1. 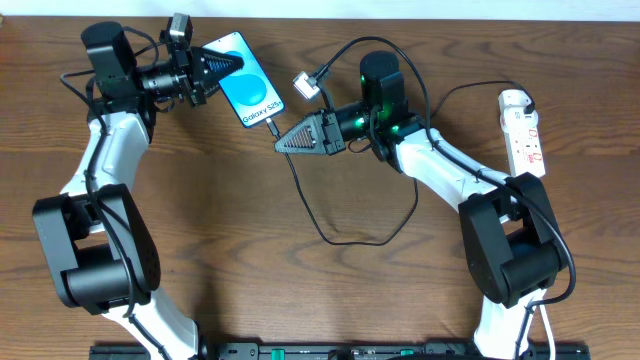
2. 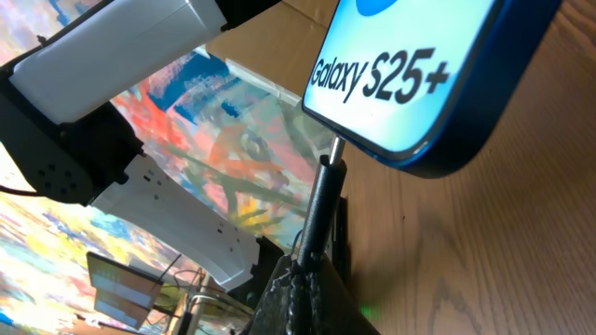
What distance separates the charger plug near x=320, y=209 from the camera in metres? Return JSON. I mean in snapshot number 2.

{"estimate_m": 0.085}

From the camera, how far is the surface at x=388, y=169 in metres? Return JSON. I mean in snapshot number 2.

{"estimate_m": 0.499}

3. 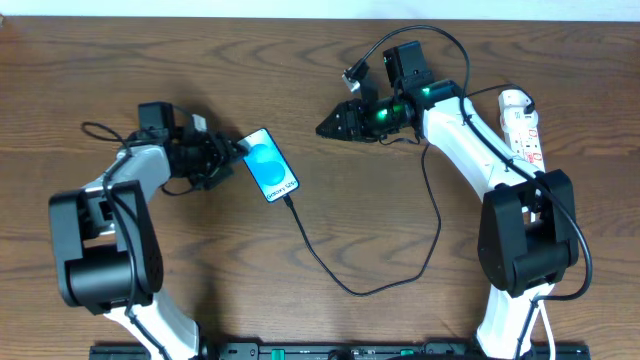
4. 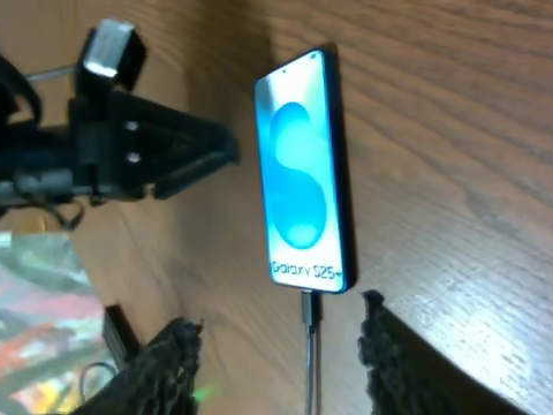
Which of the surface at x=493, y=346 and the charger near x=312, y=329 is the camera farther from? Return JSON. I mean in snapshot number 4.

{"estimate": "charger near x=312, y=329"}

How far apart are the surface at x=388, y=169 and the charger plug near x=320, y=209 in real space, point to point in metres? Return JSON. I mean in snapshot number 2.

{"estimate_m": 0.440}

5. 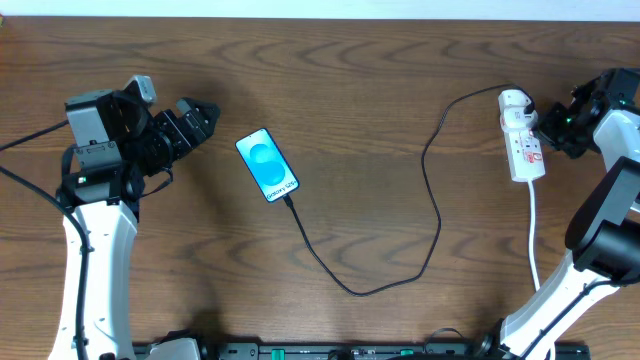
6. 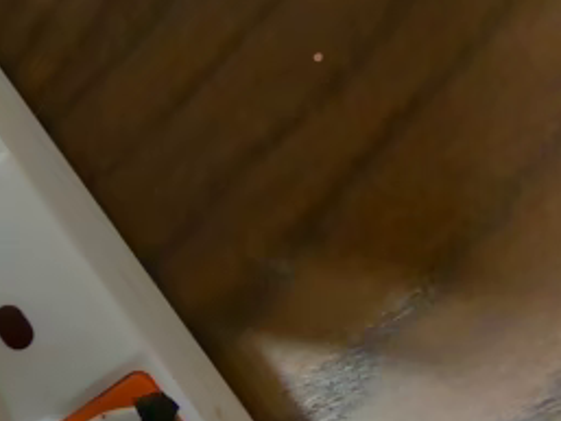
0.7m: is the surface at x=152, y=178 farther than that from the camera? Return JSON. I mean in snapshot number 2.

{"estimate": false}

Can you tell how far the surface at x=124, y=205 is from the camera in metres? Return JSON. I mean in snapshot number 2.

{"estimate_m": 0.310}

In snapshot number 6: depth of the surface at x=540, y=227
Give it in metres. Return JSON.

{"estimate_m": 0.116}

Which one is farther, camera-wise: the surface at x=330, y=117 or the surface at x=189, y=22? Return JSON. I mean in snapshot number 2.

{"estimate": "surface at x=189, y=22"}

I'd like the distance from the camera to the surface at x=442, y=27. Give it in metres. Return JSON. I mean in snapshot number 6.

{"estimate_m": 0.112}

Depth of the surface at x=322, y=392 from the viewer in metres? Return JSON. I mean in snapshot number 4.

{"estimate_m": 0.266}

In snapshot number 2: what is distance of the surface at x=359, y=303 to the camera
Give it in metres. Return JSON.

{"estimate_m": 0.419}

